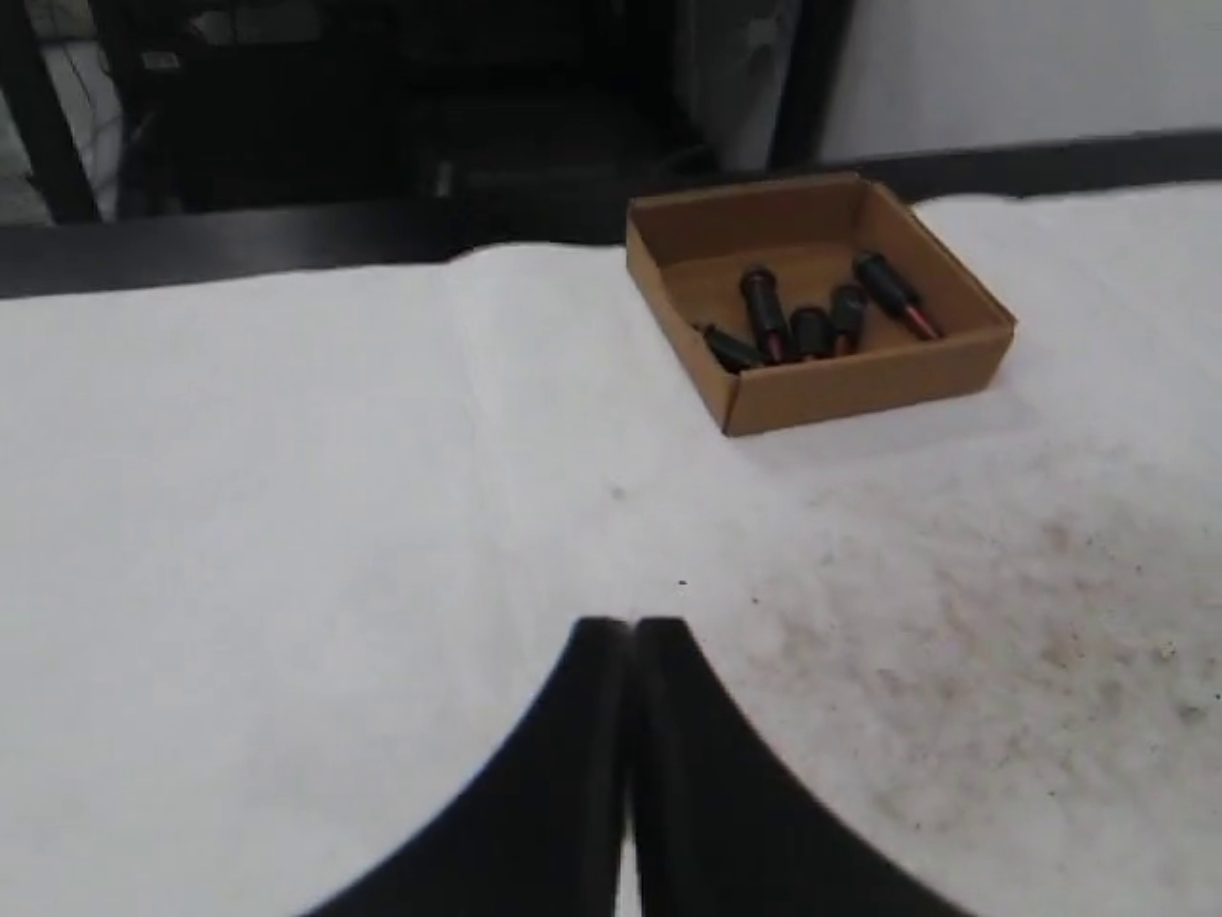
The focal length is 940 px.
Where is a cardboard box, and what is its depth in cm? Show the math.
Position in the image: (694, 239)
Edges: (660, 323), (962, 267)
Apparent size = sqrt((962 - 660)**2 + (323 - 267)**2) = 307 px
Real size ~ 16.8 cm
Distance = focal length * real size / apparent size = 940 * 16.8 / 307 = 51.4 cm
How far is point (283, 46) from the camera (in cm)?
154.6
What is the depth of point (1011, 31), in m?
1.104
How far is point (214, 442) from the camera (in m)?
0.425
